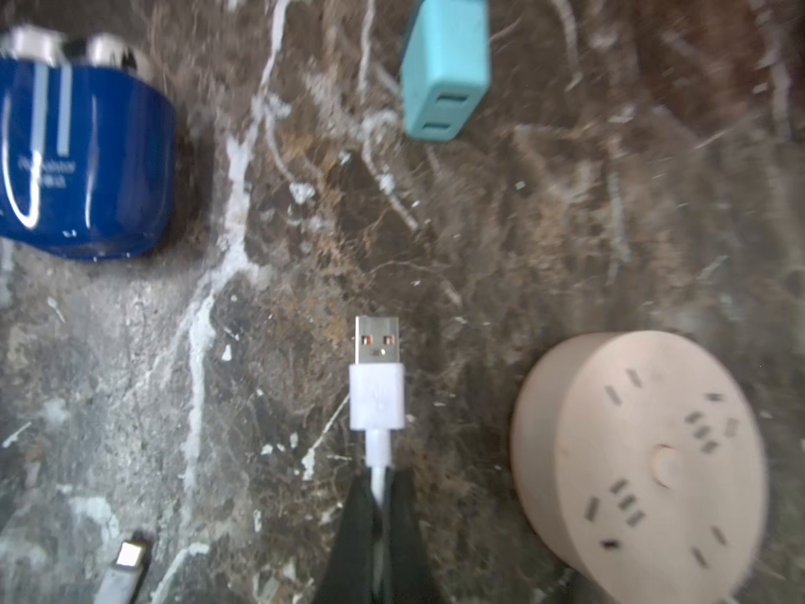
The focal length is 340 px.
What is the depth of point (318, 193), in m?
0.15
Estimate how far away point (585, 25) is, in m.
0.20
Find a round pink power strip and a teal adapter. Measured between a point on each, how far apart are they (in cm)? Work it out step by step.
Round pink power strip: pixel (638, 449), depth ≈ 13.2 cm
Teal adapter: pixel (447, 36), depth ≈ 12.9 cm
Gap across the image ≈ 16.7 cm
Depth gap = 13.2 − 12.9 = 0.3 cm
Straight-line distance = √(gap across the image² + depth gap²) = √(16.7² + 0.3²) = 16.7 cm
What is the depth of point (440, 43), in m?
0.13
